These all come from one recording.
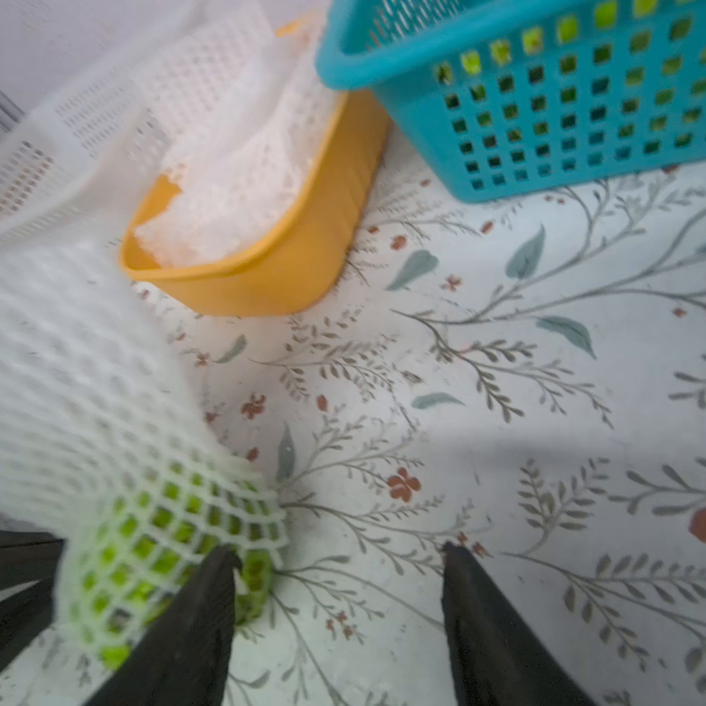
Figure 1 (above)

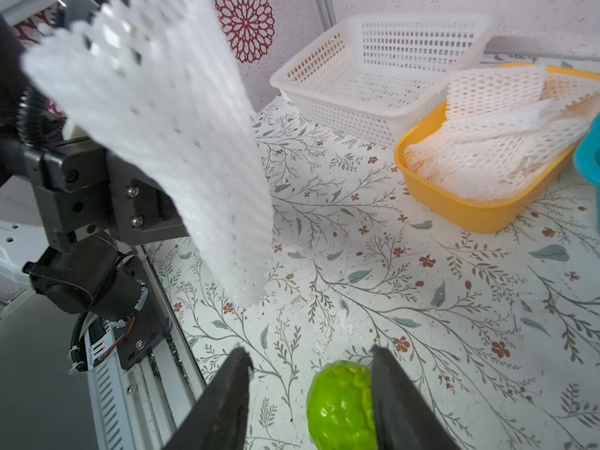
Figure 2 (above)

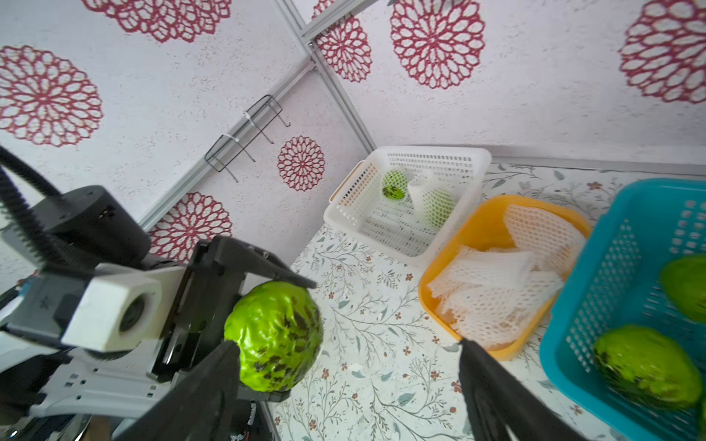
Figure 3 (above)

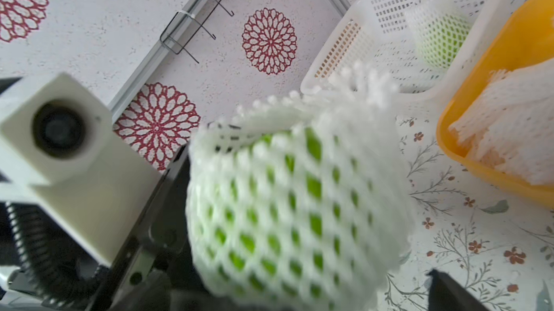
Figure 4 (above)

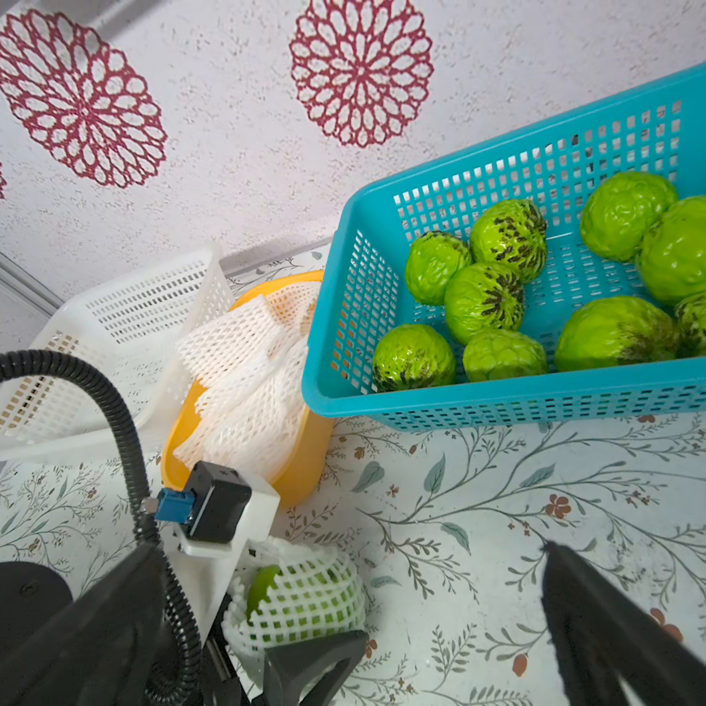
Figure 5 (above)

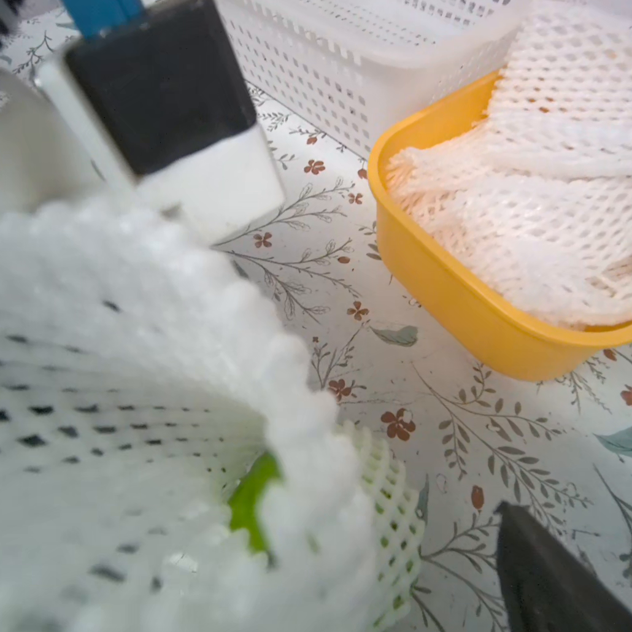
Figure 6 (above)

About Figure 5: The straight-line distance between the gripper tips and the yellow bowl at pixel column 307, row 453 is 25 centimeters.
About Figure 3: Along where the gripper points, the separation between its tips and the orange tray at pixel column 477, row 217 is 35 centimeters.
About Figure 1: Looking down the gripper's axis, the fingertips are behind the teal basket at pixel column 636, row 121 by 13 centimeters.
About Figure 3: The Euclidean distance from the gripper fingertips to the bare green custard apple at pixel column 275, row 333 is 7 centimeters.
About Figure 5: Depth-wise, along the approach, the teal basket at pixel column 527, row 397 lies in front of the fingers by 13 centimeters.
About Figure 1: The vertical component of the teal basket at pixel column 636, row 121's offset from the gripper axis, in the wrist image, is 9 centimeters up.
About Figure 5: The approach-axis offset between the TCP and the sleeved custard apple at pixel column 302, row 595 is 8 centimeters.
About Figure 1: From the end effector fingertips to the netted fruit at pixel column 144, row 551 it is 7 centimeters.
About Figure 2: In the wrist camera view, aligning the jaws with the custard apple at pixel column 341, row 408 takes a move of 2 centimeters to the right and 15 centimeters down.
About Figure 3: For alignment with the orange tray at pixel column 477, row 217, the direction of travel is right.
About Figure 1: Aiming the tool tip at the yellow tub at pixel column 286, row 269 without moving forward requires 3 centimeters to the left and 3 centimeters up.
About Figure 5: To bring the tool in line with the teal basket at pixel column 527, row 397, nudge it right.
